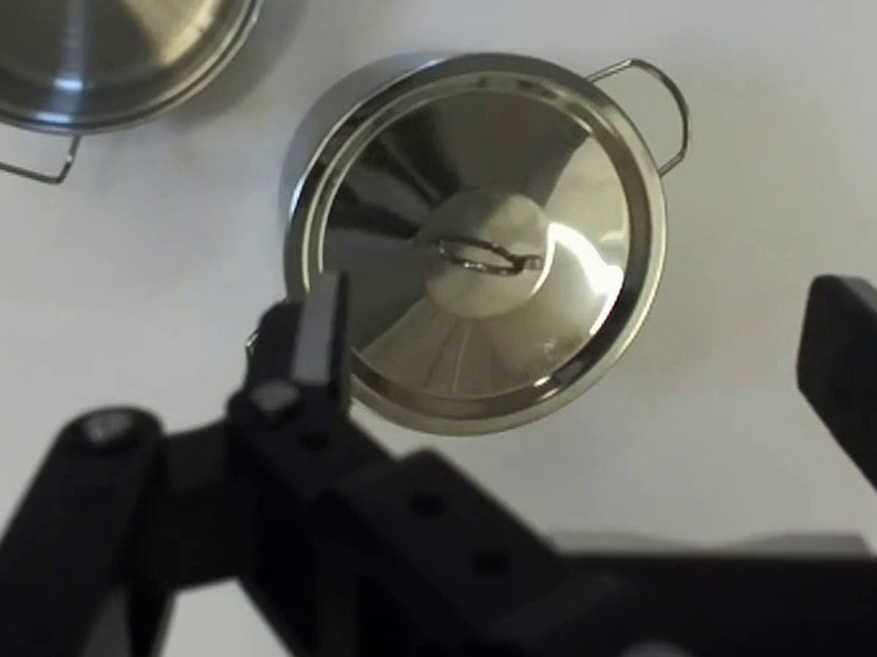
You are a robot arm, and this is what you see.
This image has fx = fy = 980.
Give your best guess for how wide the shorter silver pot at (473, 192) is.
Around 9.8 cm, I'd say.

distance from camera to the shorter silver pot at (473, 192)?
Close to 23.9 cm.

